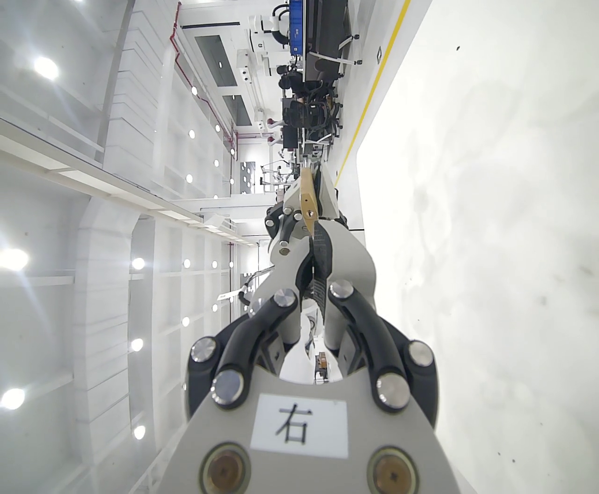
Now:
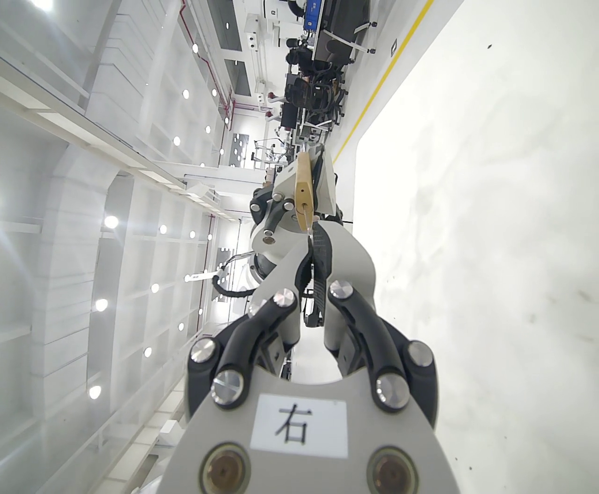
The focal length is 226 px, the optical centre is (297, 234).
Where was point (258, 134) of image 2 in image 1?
[264, 159]
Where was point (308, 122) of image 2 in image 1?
[309, 140]
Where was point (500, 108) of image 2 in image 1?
[472, 100]
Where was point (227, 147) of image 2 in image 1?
[236, 176]
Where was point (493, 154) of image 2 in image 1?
[475, 143]
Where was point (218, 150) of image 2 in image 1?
[228, 180]
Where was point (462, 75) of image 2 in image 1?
[434, 75]
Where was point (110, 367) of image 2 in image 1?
[151, 406]
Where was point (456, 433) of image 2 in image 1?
[493, 426]
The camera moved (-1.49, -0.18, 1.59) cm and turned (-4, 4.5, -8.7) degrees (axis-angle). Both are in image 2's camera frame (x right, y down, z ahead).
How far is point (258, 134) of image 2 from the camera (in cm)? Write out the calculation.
Match in image 1: (264, 159)
Lens distortion: small
Without the rotation = (264, 159) rotated by (4, -4.5, 8.7) degrees = (258, 134)
Parallax in x = 258 - 258 = 0 px, too small to triangulate
Estimated depth: about 568.8 cm
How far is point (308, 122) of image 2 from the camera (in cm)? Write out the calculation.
Match in image 1: (309, 140)
Lens distortion: small
Without the rotation = (309, 140) rotated by (4, -4.5, 8.7) degrees = (307, 123)
Parallax in x = 307 - 308 = -1 px, too small to triangulate
Estimated depth: about 385.1 cm
